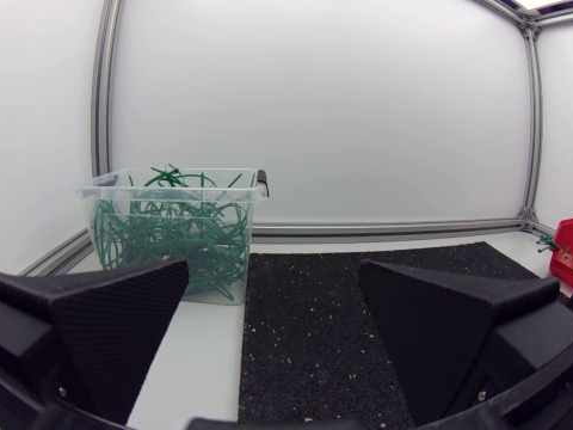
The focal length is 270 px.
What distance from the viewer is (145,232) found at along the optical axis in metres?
0.32

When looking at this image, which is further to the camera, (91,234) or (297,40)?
(297,40)

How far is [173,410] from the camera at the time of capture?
0.622ft

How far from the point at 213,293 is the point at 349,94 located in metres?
0.51

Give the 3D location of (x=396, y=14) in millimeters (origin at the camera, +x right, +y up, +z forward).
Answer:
(295, 505, 515)

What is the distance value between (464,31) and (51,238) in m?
1.16

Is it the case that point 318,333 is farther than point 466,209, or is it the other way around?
point 466,209

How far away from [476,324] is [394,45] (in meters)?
0.70

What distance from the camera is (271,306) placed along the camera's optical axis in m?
0.36

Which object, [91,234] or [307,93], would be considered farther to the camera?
[307,93]

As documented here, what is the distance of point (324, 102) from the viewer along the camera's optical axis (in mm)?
575

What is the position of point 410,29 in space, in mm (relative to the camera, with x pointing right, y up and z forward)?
(332, 472, 529)

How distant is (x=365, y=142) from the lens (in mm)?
611

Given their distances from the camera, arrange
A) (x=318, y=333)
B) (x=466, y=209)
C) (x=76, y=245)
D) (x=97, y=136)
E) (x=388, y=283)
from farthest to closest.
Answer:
1. (x=466, y=209)
2. (x=97, y=136)
3. (x=76, y=245)
4. (x=318, y=333)
5. (x=388, y=283)

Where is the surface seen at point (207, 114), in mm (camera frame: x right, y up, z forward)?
(-177, 225, 558)

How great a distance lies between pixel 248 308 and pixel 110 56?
61.8 centimetres

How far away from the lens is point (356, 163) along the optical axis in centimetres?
62.4

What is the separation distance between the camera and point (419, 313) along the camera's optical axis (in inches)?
2.65

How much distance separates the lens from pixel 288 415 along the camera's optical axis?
19.4cm

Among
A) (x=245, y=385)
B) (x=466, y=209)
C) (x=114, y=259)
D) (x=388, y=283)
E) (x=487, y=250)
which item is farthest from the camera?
(x=466, y=209)

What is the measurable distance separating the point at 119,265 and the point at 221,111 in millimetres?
391

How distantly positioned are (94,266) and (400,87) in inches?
30.89

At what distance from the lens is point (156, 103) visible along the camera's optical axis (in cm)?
53.7
